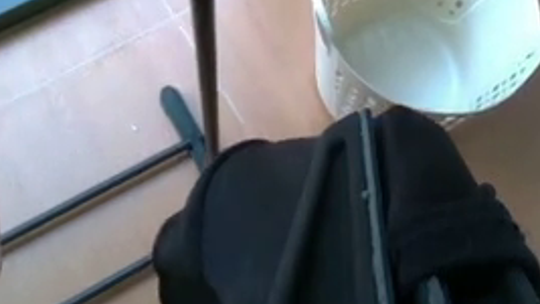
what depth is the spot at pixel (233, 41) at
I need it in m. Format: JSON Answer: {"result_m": 1.412}
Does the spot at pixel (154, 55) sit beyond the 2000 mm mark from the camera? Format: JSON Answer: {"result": false}
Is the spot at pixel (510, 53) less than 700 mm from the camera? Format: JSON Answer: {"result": false}
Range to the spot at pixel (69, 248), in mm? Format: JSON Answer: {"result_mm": 1246}
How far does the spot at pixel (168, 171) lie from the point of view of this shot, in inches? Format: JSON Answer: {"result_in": 51.3}
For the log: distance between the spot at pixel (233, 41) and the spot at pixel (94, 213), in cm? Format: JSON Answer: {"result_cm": 45.4}
